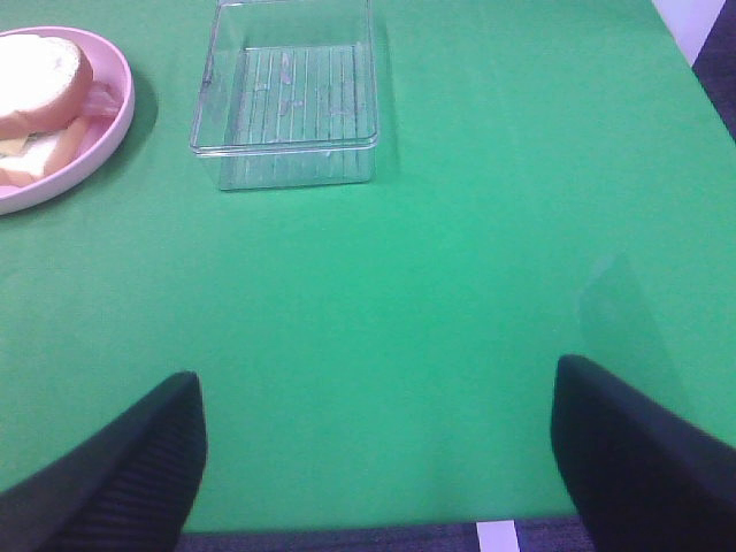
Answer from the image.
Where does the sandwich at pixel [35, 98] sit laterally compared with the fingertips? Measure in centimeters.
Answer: left: 23.6 cm
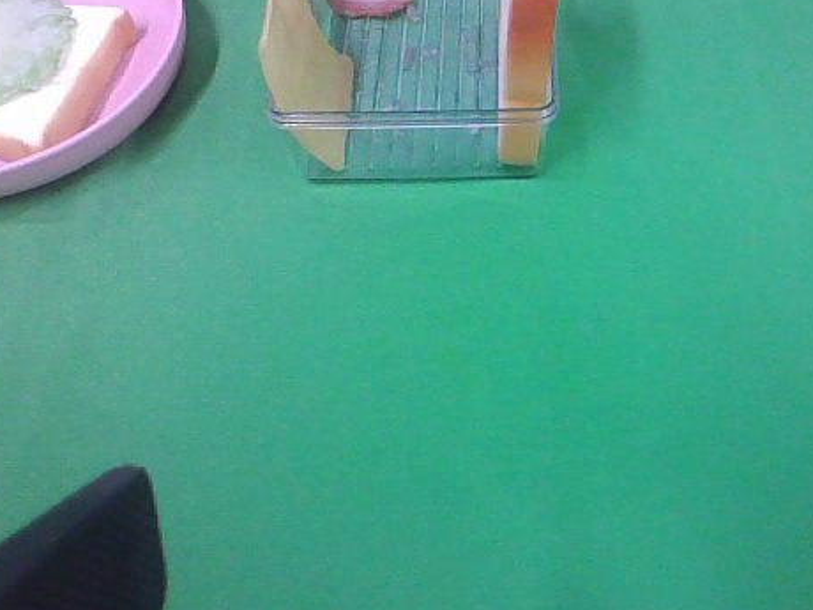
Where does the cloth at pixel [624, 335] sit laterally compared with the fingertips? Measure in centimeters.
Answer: right: 6.4 cm
